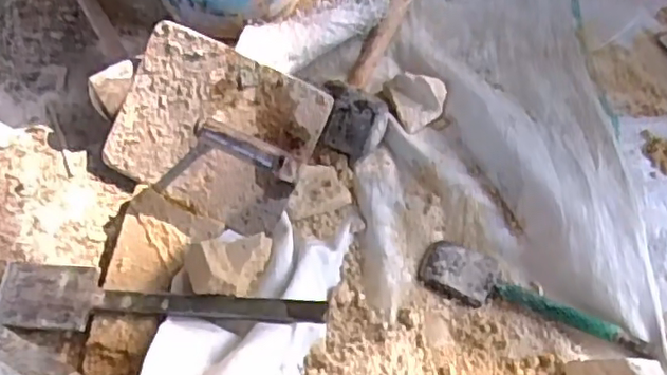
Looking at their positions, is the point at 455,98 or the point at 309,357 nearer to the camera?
the point at 309,357

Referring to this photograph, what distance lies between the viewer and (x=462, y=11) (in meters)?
0.850

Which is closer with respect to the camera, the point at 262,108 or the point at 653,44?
the point at 262,108

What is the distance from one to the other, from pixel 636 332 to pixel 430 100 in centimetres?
32.9

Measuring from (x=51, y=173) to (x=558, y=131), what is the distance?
0.558 m

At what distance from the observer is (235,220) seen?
693 millimetres

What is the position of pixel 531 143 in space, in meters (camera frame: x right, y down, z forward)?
(0.217, -0.049, 0.720)

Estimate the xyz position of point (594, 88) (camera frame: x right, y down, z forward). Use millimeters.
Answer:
(306, -116, 769)

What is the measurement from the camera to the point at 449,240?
707 millimetres

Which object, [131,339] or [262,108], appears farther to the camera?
[262,108]

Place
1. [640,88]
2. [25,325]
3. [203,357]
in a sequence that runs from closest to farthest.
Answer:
[203,357]
[25,325]
[640,88]

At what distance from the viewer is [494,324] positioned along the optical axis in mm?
651

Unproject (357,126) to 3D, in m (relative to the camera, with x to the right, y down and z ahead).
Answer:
(0.026, -0.064, 0.705)

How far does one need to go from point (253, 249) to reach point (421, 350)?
0.623ft

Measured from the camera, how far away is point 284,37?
0.734 meters

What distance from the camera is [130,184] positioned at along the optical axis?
2.378 ft

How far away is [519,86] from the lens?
78.2cm

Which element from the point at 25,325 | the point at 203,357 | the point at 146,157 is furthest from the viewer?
the point at 146,157

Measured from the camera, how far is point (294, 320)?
595 millimetres

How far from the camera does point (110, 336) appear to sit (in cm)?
62.2

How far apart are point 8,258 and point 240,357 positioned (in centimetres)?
28.5

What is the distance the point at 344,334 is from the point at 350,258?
8.7 centimetres

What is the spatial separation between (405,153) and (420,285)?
15.6 cm
